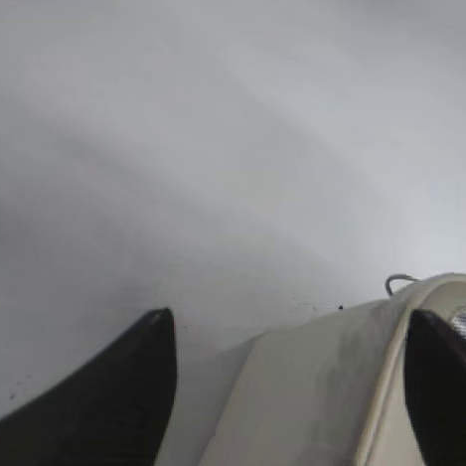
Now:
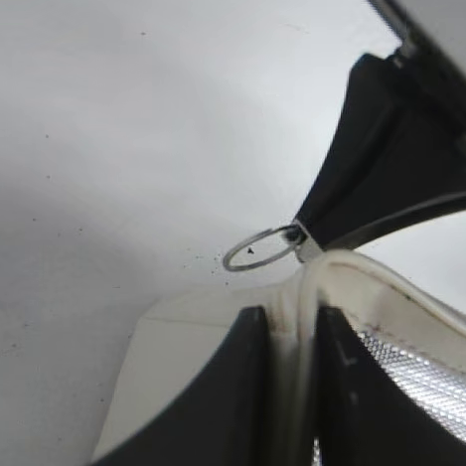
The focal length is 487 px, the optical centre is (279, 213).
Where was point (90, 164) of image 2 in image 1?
[231, 222]
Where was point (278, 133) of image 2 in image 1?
[366, 219]
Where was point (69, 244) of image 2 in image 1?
[209, 277]
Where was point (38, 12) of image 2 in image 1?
[211, 115]
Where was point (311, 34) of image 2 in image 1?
[397, 149]
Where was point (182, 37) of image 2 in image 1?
[303, 141]
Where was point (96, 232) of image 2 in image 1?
[229, 271]
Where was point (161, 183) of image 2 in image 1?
[277, 243]
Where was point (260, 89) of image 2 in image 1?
[355, 185]
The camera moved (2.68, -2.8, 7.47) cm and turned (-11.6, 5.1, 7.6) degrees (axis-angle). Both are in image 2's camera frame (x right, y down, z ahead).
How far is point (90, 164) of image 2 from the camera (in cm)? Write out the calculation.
Match in image 1: (231, 222)
Lens distortion: small
Corrected for the turn = (231, 222) rotated by (11.6, -5.1, -7.6) degrees = (181, 132)
Disparity in x = 181 - 90 = 91 px
Pixels from centre = 181 - 279 = -98 px
Depth = (focal length × move right - pixels from centre × move ahead) / disparity = (487 × 2.68 - (-98) × 7.47) / 91 = (1305.16 - (-732.06)) / 91 = 2037.22 / 91 = 22.4 cm
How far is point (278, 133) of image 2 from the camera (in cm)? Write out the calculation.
Match in image 1: (366, 219)
Lens distortion: small
Corrected for the turn = (366, 219) rotated by (11.6, -5.1, -7.6) degrees = (317, 111)
Disparity in x = 317 - 278 = 39 px
Pixels from centre = 317 - 279 = 38 px
Depth = (focal length × move right - pixels from centre × move ahead) / disparity = (487 × 2.68 - 38 × 7.47) / 39 = (1305.16 - 283.86) / 39 = 1021.3 / 39 = 26.2 cm
